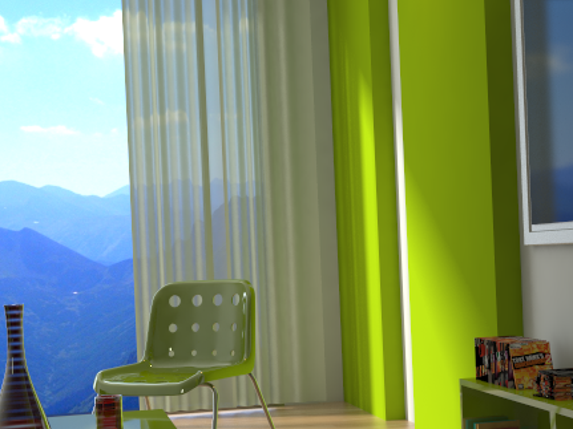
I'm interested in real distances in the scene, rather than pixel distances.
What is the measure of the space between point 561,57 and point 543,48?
158 millimetres

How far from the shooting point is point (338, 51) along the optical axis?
21.4 ft

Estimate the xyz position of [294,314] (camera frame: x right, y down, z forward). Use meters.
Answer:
(0.05, 0.55, 6.49)

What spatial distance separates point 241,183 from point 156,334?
1967mm

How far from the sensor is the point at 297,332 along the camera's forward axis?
21.3 feet

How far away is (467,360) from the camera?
4570 mm

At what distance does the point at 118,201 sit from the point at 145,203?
6.31 meters

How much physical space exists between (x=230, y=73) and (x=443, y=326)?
225 cm

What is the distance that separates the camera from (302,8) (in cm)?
658

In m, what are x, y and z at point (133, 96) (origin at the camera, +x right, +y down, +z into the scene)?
(-0.81, -0.63, 6.42)

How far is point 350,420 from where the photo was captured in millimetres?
5870

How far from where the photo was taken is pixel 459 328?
15.3 feet

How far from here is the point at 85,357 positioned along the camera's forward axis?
12495 millimetres

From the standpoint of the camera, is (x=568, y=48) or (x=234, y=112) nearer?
(x=568, y=48)

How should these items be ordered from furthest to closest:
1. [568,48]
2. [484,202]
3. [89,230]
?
[89,230] > [484,202] > [568,48]

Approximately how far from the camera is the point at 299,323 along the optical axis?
6488mm

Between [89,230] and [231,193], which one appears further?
[89,230]

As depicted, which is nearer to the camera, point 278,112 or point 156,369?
point 156,369

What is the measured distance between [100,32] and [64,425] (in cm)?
942

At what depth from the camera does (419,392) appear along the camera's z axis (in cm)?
522

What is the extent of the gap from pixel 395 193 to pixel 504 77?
5.36ft

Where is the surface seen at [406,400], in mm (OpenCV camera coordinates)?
(593, 923, 5788)

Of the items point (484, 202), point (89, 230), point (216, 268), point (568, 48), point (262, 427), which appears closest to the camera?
point (568, 48)
